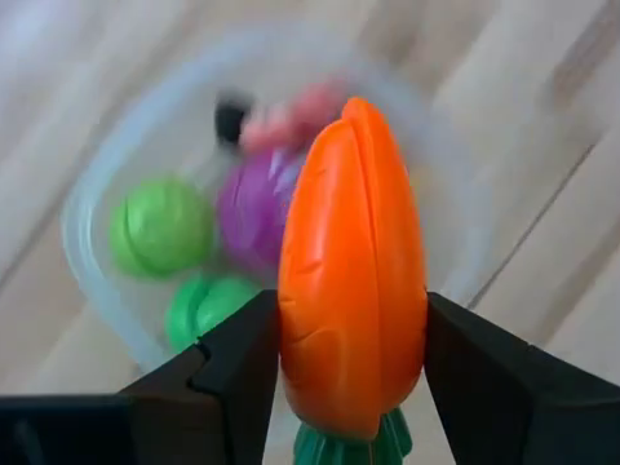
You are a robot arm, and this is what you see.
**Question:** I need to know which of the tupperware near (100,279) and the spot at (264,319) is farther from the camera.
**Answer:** the tupperware near (100,279)

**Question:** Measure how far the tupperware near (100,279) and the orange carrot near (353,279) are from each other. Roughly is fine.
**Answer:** about 20cm

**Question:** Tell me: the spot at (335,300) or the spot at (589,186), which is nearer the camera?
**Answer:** the spot at (335,300)

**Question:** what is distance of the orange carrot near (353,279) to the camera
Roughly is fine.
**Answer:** about 9cm

